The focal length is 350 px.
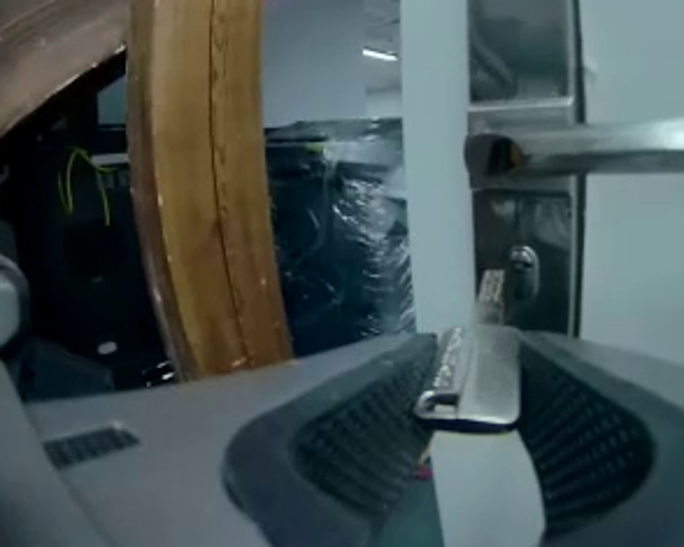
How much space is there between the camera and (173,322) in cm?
47.7

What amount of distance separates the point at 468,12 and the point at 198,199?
0.382 meters

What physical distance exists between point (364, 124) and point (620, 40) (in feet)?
2.718

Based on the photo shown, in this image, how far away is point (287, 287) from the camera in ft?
3.493

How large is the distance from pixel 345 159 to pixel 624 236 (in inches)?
28.81

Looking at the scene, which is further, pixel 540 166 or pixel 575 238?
pixel 575 238

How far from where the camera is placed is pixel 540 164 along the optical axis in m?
0.110

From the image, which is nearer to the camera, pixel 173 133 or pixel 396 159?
pixel 173 133

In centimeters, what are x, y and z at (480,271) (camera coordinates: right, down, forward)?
(8.5, 0.2, 21.5)

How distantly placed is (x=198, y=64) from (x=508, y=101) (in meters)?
0.386

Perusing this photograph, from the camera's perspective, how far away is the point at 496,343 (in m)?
0.107

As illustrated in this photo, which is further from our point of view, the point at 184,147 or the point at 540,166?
the point at 184,147

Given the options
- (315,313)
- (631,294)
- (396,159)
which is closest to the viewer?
(631,294)

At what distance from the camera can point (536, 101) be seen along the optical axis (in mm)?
148

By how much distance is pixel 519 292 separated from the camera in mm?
197

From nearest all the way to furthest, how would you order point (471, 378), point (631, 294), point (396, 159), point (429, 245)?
point (471, 378) < point (631, 294) < point (429, 245) < point (396, 159)

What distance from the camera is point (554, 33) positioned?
127mm

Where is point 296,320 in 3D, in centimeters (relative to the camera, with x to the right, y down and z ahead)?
(-13.0, 13.3, 109.5)

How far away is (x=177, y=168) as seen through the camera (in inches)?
16.44

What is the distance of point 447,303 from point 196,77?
1.259 ft

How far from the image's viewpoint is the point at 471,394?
9.7cm

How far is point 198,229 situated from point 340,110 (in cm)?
249.1

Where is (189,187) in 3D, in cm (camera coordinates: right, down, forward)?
(-18.6, -9.3, 43.3)
